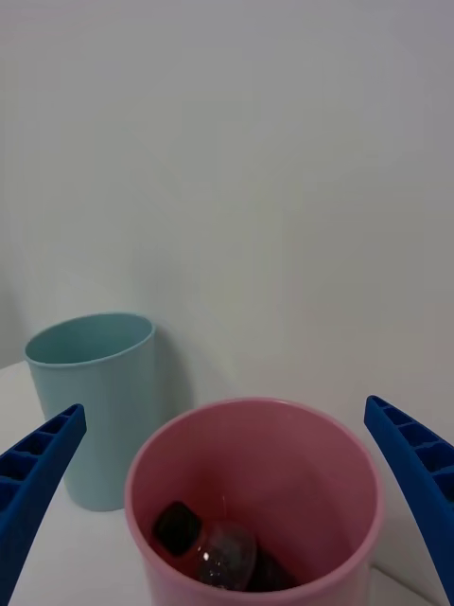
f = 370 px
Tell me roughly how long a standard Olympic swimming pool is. A standard Olympic swimming pool is 50 metres long.
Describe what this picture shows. Two round open-topped containers, one pink with a few dark objects inside and one pale teal, stand by a white wall between two blue gripper fingers.
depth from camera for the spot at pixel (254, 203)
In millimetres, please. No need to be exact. 380mm
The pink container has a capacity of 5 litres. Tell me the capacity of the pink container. 5 litres
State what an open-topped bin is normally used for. It is normally used for holding small items or rubbish.
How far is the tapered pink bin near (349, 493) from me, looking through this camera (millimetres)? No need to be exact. 274mm
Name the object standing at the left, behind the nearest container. A pale teal bin
